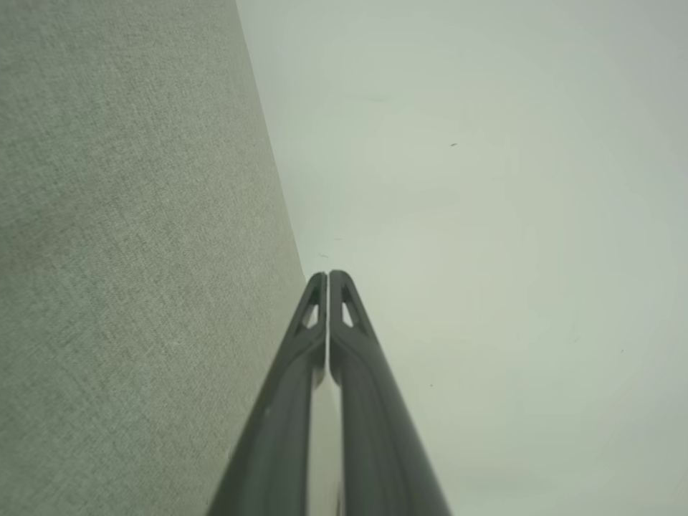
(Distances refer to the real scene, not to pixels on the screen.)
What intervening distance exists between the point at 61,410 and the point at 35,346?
0.031m

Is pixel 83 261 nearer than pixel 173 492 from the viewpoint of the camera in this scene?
Yes

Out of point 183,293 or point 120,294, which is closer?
point 120,294

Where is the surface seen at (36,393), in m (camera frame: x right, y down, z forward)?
(-0.123, 0.054, 0.125)

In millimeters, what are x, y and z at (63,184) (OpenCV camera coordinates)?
(-124, -33, 144)

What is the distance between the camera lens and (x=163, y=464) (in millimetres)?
184

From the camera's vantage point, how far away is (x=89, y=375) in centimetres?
14.7

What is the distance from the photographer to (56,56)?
0.147m

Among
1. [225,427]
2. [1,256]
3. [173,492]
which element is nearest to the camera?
[1,256]

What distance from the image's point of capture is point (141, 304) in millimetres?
181

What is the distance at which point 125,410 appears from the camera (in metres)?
0.164

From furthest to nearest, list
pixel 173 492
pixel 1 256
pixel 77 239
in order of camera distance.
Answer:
pixel 173 492
pixel 77 239
pixel 1 256

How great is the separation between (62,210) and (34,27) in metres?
0.079

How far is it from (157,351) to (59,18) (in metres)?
0.172

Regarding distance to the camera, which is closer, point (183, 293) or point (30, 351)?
point (30, 351)

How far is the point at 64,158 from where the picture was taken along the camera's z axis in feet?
0.477

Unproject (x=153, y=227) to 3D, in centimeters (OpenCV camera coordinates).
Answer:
(-11.1, -1.8, 19.5)

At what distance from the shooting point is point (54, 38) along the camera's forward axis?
146mm

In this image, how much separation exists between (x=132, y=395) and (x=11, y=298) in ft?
0.254

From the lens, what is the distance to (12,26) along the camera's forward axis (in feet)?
0.419

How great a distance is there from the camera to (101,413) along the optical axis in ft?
0.495

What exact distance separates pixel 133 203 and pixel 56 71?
0.067 meters

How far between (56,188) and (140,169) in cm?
5.4
